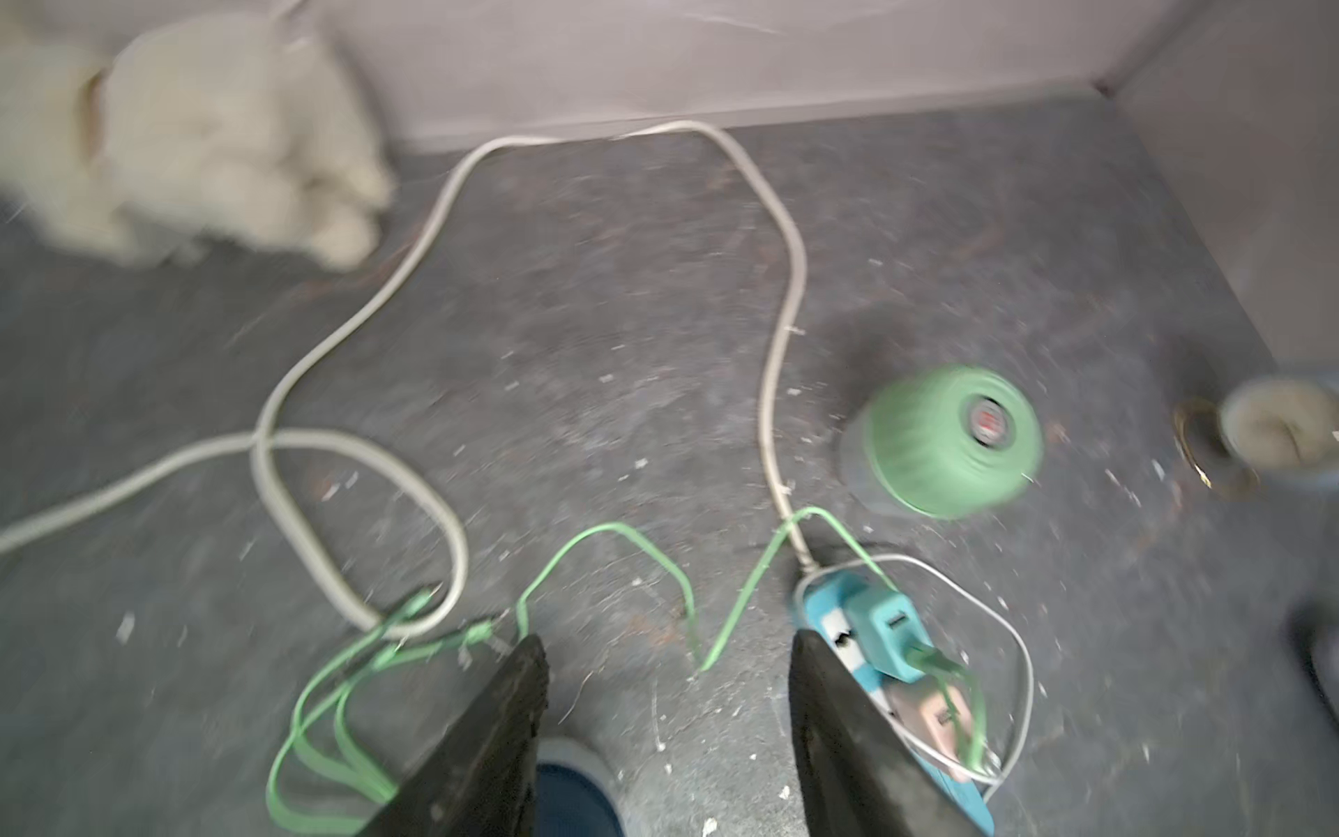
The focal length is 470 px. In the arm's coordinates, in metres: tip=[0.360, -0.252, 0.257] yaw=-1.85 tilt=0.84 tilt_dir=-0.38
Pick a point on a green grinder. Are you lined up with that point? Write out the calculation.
Green grinder: at (941, 446)
Going straight down, the gripper lands at: (628, 614)
Offset right in the image ≈ 0.172 m
Offset up in the image ≈ 0.086 m
Image right, in the arm's axes = (cos(yaw), sin(yaw)) = (cos(-1.85), sin(-1.85)) = (-0.276, -0.961)
Image up, in the arm's axes = (-sin(yaw), cos(yaw)) = (0.961, -0.276)
Move = offset right × image right + offset up × image up = 0.172 × (-0.276, -0.961) + 0.086 × (0.961, -0.276) = (0.035, -0.189) m
Goal = tip + move = (0.360, -0.252) + (0.035, -0.189) = (0.395, -0.441) m
Distance to move = √(0.035² + (-0.189)²) = 0.192 m
Lined up (within 0.02 m)? 0.192 ≥ 0.02, so no
